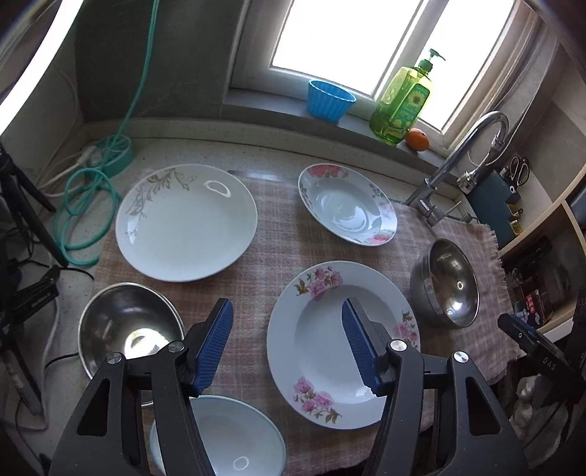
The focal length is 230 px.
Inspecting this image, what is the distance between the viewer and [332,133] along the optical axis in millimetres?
457

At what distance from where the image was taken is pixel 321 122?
436mm

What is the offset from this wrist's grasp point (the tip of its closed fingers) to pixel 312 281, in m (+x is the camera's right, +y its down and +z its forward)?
(0.027, 0.010, 0.123)

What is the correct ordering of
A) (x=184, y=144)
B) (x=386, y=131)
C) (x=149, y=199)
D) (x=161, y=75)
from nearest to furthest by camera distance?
(x=149, y=199) < (x=161, y=75) < (x=184, y=144) < (x=386, y=131)

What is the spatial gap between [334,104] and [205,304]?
0.435 metres

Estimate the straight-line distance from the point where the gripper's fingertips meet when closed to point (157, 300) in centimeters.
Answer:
12.1

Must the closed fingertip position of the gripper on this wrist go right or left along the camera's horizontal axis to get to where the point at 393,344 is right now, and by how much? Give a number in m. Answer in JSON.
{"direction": "right", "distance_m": 0.041}

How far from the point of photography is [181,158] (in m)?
0.379

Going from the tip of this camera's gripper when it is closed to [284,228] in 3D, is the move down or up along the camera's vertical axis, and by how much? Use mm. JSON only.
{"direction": "up", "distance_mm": 55}

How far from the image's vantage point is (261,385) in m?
0.198

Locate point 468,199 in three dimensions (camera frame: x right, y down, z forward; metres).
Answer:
(0.656, -0.158, 0.620)

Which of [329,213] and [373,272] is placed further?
[329,213]

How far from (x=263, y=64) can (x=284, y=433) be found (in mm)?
659

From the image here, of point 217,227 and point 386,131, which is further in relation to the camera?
point 386,131

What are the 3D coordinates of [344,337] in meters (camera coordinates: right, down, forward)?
(0.066, 0.113, 0.245)

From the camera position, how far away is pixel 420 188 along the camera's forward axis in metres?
0.420

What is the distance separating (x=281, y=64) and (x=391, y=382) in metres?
0.610

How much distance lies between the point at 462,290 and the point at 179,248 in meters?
0.434

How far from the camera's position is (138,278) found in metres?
0.216

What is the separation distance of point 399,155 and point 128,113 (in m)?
0.615

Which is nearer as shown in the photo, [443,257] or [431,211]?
[443,257]

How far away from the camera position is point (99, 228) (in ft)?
0.840

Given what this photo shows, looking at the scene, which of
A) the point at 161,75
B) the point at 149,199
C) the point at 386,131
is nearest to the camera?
the point at 149,199

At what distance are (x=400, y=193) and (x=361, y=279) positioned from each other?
0.371 m

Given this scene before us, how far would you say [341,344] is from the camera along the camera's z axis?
240 millimetres

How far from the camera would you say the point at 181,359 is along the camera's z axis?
68 mm

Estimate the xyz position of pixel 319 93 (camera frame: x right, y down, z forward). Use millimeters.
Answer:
(63, -308, 387)
